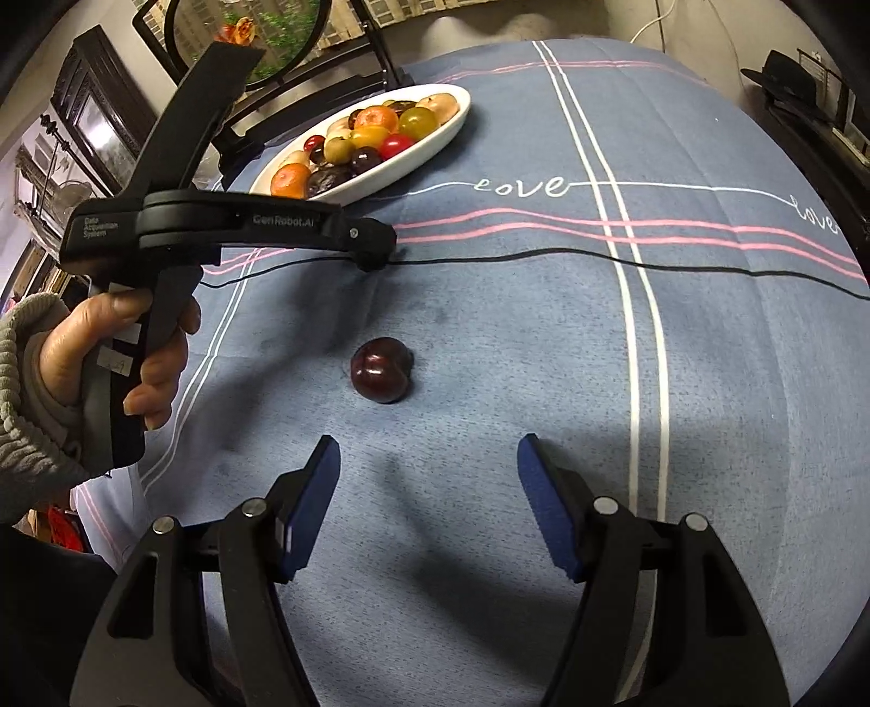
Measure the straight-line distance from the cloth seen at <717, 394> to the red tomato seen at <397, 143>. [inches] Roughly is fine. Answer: Approx. 11 in
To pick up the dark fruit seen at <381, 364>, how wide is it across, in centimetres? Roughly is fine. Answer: Approx. 3 cm
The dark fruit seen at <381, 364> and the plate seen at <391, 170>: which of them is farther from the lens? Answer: The plate
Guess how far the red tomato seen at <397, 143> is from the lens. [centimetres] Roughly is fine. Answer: Approx. 24 cm
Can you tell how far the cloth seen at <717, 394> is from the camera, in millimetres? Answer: Approx. 103 mm
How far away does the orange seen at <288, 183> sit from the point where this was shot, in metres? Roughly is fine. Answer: Approx. 0.27 m
